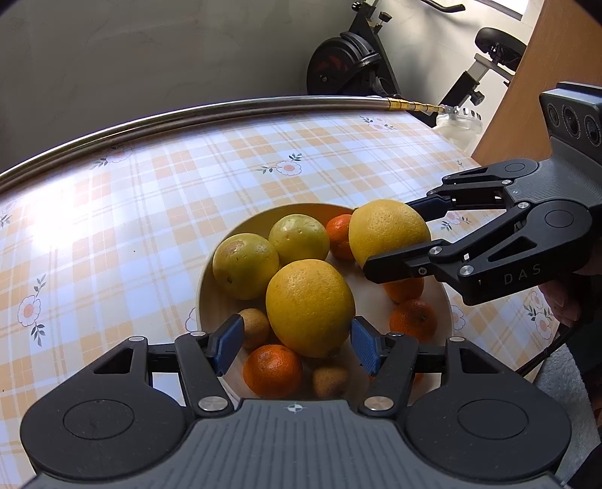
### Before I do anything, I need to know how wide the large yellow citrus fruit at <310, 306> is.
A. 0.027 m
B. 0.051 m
B

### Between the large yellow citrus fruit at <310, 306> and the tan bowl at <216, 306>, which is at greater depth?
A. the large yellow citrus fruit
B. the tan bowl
B

